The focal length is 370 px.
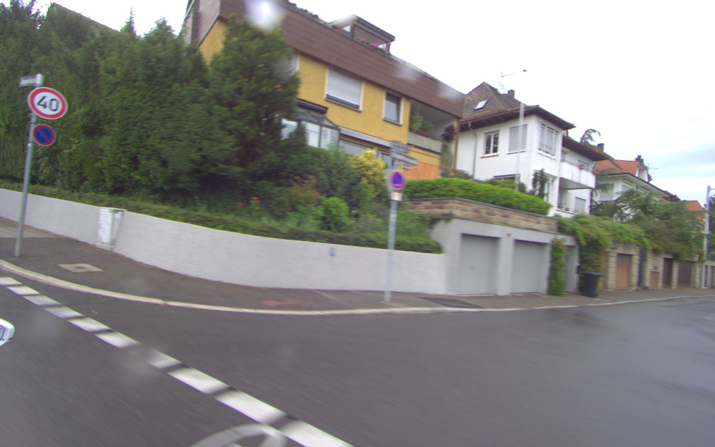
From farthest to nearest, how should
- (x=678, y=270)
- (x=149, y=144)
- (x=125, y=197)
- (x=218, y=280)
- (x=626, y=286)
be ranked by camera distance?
(x=678, y=270) → (x=626, y=286) → (x=125, y=197) → (x=149, y=144) → (x=218, y=280)

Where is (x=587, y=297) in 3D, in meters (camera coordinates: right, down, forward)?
(10.00, 2.70, 16.08)

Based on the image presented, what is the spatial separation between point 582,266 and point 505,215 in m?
6.61

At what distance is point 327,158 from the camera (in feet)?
38.5

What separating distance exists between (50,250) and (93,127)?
4037mm

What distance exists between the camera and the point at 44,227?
36.8 feet

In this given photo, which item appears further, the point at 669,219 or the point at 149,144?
the point at 669,219

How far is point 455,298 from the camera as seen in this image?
1150 centimetres

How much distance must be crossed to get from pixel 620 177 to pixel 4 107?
159 feet

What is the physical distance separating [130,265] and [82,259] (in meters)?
1.03

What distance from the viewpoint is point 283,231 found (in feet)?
29.0

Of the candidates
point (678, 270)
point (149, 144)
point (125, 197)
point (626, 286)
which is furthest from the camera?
point (678, 270)

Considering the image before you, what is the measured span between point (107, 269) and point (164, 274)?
102 cm

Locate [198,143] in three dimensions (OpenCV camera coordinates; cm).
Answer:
(-363, -194, 828)

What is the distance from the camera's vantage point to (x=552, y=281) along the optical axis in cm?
1557

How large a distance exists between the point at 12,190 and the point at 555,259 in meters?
21.8

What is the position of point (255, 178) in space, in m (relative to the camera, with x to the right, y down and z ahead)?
(-2.82, -1.42, 9.99)

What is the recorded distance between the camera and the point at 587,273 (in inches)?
643

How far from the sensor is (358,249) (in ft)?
32.4

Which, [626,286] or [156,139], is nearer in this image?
[156,139]

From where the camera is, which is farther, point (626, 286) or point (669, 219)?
point (669, 219)

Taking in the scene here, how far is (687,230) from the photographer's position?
26246 mm

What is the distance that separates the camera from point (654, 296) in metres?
20.2
